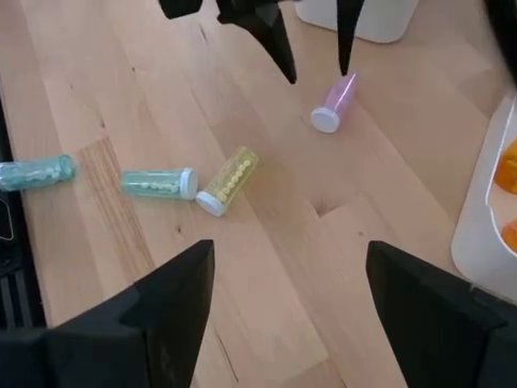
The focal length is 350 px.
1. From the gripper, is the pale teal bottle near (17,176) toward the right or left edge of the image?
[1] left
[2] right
1
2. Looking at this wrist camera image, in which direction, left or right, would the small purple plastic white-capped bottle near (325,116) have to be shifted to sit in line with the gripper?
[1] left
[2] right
1
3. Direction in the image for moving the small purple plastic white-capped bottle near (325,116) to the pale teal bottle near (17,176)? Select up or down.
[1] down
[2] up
1
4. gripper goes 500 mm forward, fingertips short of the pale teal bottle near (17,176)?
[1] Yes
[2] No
2
